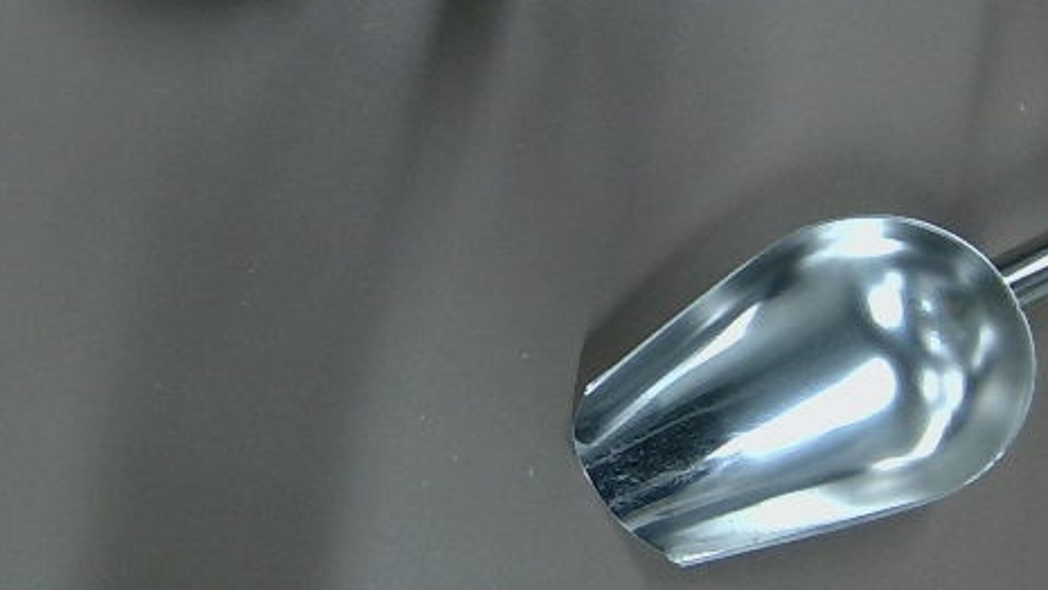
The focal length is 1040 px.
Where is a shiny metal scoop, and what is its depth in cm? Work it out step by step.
Location: (810, 388)
Endpoints: (576, 447), (1027, 321)
Span in pixels = sqrt((1027 - 576)^2 + (447 - 321)^2) = 468 px
True span ≈ 15.1 cm
Depth = focal length * true span / span in pixels = 1040 * 15.1 / 468 = 33.6 cm
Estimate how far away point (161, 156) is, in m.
0.39
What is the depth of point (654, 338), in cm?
36.2
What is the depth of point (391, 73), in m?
0.39
